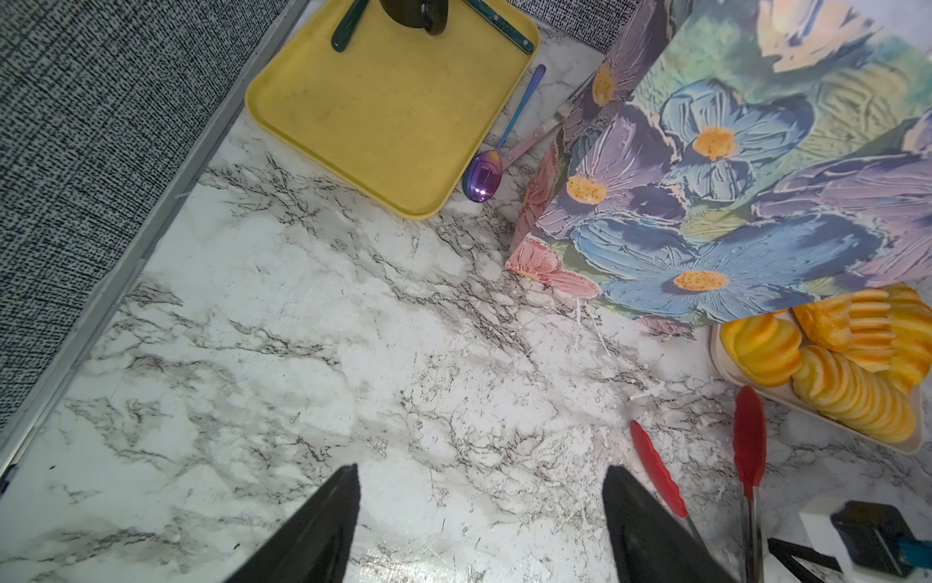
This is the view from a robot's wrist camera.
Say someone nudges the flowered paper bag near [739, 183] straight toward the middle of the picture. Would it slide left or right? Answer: left
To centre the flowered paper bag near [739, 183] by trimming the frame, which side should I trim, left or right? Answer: left
